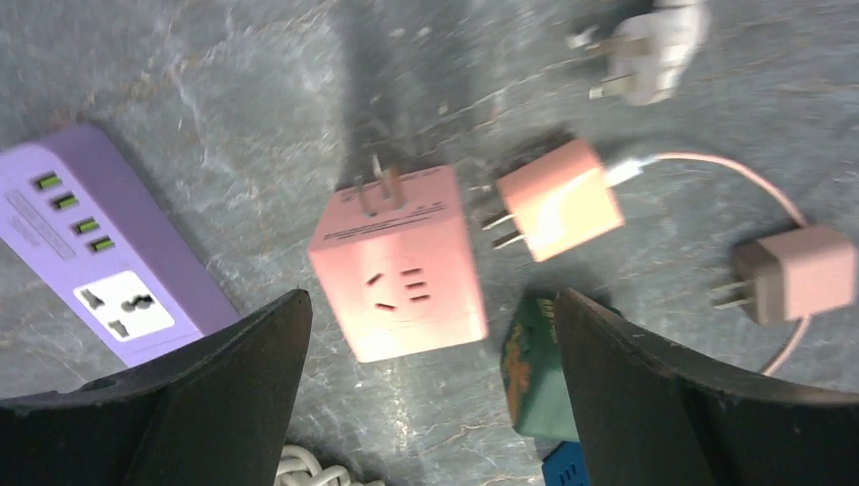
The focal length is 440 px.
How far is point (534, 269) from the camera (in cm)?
23.8
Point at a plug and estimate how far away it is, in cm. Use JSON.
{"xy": [794, 267], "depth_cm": 20.8}
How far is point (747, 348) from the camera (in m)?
0.271
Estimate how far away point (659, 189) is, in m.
0.216
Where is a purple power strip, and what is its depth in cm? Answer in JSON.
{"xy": [87, 228], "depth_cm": 18.7}
